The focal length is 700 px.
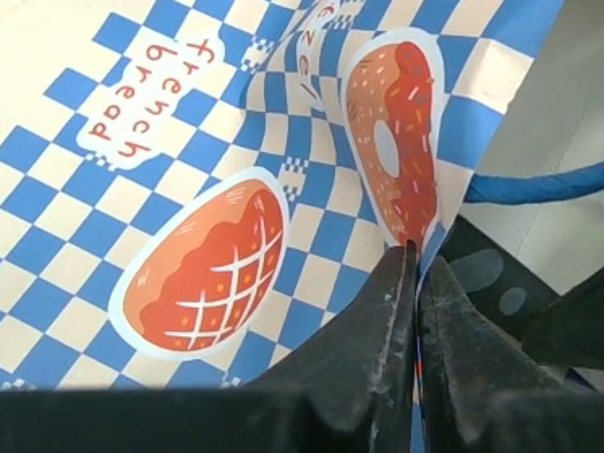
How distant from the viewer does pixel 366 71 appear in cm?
16.0

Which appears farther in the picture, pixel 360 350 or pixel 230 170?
pixel 230 170

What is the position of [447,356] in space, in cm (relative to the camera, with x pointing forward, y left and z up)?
(8.7, -1.8, -1.6)

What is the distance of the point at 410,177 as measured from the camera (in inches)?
5.48

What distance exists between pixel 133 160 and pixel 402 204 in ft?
0.753

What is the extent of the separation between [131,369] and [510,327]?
0.161 meters

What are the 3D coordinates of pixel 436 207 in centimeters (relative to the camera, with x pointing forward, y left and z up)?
(12.9, -2.5, 0.3)

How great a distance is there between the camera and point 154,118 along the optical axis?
35.4 cm

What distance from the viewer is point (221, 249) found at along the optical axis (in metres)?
0.323

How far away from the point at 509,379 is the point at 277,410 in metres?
0.047

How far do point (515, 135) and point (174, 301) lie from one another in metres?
0.183

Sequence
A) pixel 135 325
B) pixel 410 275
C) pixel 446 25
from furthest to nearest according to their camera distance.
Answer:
pixel 135 325
pixel 446 25
pixel 410 275

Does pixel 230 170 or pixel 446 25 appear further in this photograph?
pixel 230 170

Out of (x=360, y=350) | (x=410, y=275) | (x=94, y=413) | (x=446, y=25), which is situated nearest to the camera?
(x=94, y=413)

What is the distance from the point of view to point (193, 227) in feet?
1.085

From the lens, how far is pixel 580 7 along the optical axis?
0.344 metres

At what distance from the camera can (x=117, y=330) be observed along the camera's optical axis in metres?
0.323

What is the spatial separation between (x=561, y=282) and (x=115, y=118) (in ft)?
0.767

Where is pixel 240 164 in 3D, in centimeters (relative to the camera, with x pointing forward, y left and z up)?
(33.1, 2.7, 2.9)

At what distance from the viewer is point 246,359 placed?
0.305 m

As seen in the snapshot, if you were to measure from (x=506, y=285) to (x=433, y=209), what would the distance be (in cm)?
14.8

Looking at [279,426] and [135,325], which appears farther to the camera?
[135,325]

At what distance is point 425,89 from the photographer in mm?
138
